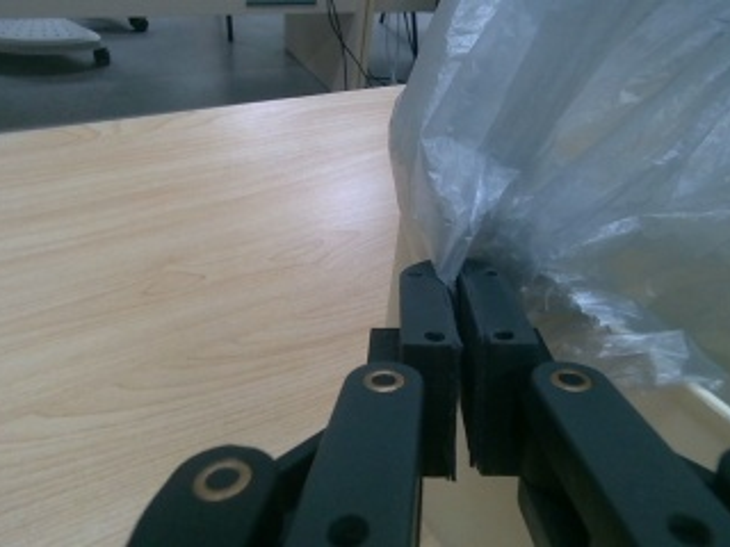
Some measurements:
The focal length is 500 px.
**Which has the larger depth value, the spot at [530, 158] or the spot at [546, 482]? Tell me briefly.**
Farther: the spot at [530, 158]

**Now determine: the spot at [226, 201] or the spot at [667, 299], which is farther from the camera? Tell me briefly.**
The spot at [226, 201] is further away.

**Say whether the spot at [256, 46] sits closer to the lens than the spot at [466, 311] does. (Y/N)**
N

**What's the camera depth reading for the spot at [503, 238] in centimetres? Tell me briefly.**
Estimated at 10.7 cm.

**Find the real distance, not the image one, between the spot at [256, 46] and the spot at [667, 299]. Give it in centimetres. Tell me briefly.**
Best guess: 214.7 cm.

